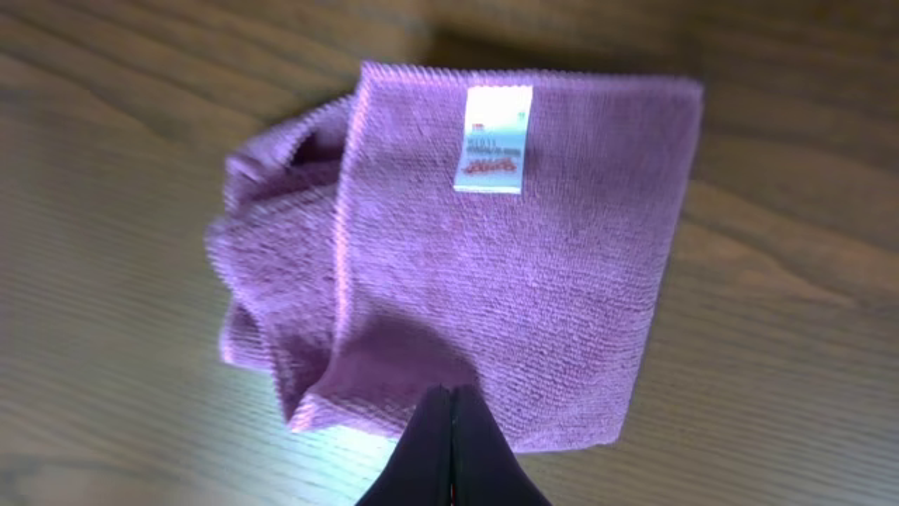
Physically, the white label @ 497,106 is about 0.04 metres in length.
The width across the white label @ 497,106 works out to 0.02 metres.
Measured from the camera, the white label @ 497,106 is 0.15 metres away.
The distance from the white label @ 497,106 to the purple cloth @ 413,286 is 0.07 metres.
